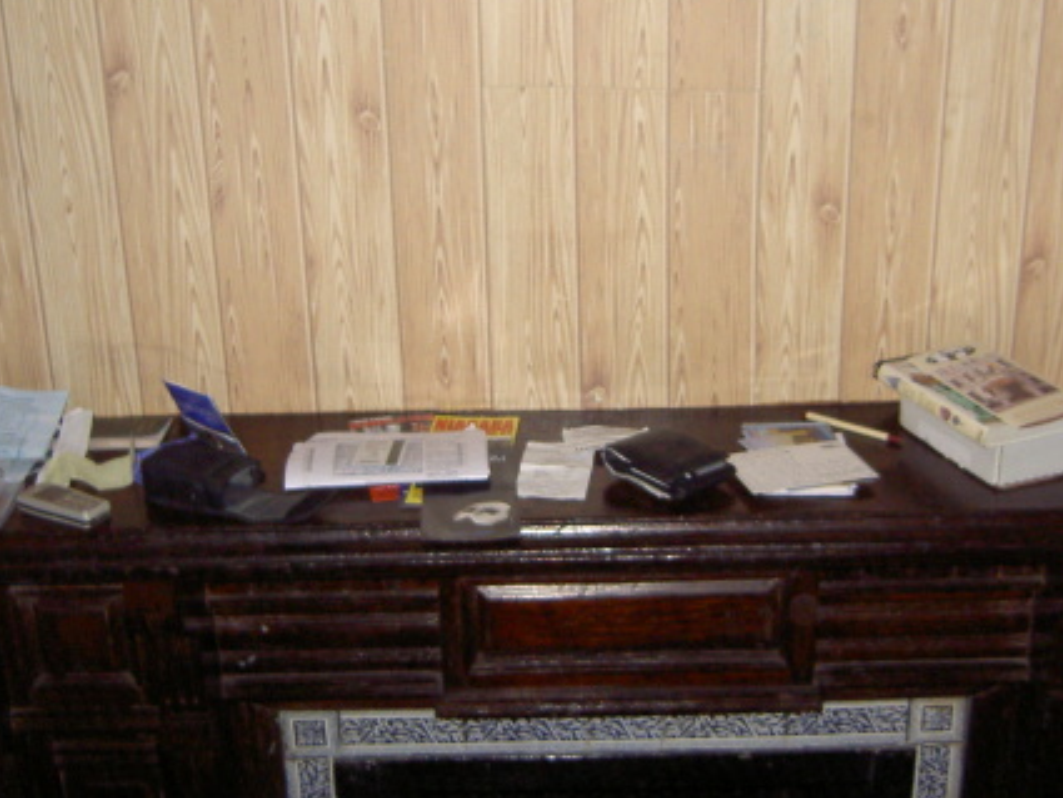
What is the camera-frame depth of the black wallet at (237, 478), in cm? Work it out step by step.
Edge pixels: (138, 480), (319, 495)
Real size across the view ≈ 19.6 cm
Size in pixels = √((319 - 138)² + (495 - 480)²) = 182 px
Focal length ≈ 1570 px
Depth = focal length × real size / size in pixels = 1570 × 19.6 / 182 = 169.1 cm
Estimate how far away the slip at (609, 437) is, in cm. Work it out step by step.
Edge pixels: (562, 429), (647, 429)
Real size across the view ≈ 10.0 cm
Size in pixels = 647 - 562 = 85 px
Depth = focal length × real size / size in pixels = 1570 × 10.0 / 85 = 184.7 cm
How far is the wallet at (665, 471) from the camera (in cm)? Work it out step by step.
Edge pixels: (614, 440), (712, 489)
Real size across the view ≈ 12.1 cm
Size in pixels = √((712 - 614)² + (489 - 440)²) = 110 px
Depth = focal length × real size / size in pixels = 1570 × 12.1 / 110 = 172.7 cm
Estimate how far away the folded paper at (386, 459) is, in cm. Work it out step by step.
Edge pixels: (284, 464), (489, 456)
Real size across the view ≈ 22.9 cm
Size in pixels = √((489 - 284)² + (464 - 456)²) = 205 px
Depth = focal length × real size / size in pixels = 1570 × 22.9 / 205 = 175.4 cm
